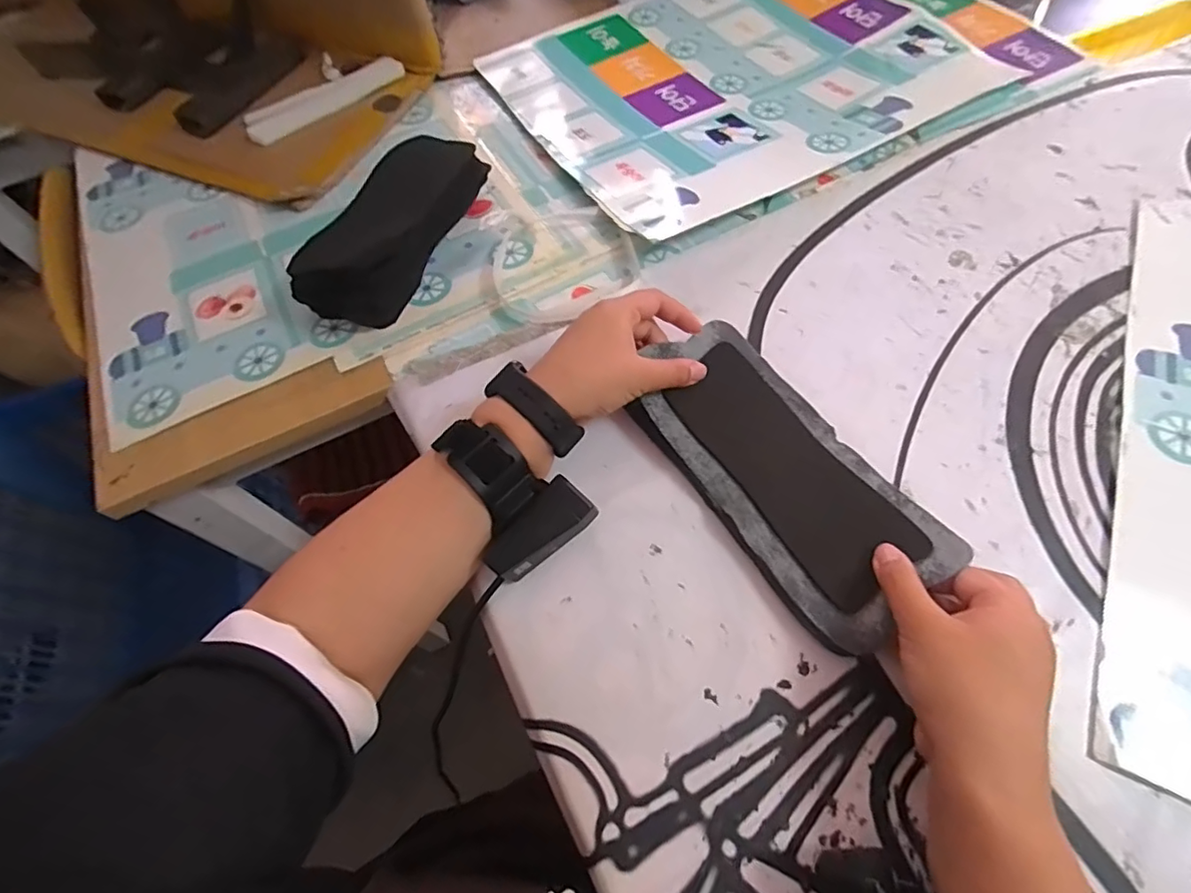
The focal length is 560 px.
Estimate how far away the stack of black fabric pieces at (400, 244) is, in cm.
47.5
